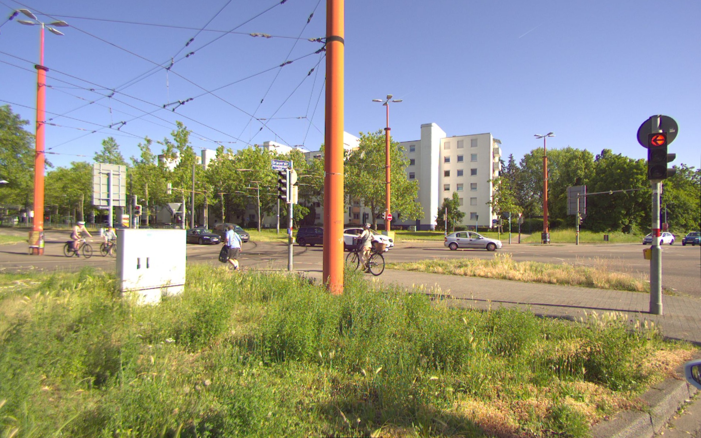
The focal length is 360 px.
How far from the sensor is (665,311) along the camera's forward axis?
6.51 metres

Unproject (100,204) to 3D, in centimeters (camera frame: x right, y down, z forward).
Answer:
(-2042, -134, 2911)

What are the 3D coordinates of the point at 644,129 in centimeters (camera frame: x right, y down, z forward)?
(554, -168, 682)

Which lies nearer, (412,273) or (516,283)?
(516,283)

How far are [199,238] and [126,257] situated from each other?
27.0 meters

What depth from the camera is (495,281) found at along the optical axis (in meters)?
9.82

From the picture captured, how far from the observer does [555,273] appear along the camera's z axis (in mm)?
10528

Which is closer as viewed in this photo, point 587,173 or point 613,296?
point 613,296

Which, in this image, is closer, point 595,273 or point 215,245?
point 595,273

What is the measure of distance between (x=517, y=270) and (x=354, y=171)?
45135 mm

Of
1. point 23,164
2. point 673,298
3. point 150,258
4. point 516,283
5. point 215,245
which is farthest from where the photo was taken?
point 23,164

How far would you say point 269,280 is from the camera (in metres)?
7.66

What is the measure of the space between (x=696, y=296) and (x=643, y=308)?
8.83ft

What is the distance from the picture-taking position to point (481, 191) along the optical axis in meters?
69.8

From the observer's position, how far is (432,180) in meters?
70.6

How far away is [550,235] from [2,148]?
3252 inches

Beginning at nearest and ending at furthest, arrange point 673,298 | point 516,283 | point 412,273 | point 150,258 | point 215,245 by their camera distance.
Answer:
point 150,258 < point 673,298 < point 516,283 < point 412,273 < point 215,245

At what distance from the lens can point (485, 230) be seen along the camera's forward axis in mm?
60564

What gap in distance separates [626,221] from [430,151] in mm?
34660

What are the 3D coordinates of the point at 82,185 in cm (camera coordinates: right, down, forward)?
(-4733, -608, 6284)

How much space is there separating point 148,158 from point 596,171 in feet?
239

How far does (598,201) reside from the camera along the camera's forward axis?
57.3m

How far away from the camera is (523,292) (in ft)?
27.2
